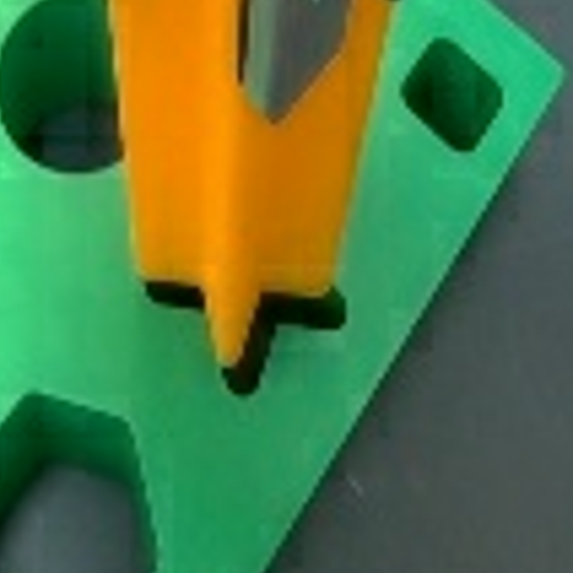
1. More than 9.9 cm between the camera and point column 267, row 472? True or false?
true
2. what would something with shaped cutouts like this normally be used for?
fitting matching shapes into the holes
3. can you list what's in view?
there's a green board with shaped holes, an orange piece with ridges, a grey pointed part in front of it, and a dark grey surface underneath.
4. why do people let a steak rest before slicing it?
resting helps the meat hold on to its juices so it stays moist when you cut it.
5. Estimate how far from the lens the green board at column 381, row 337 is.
24.2 cm
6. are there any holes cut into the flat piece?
yes, there are several
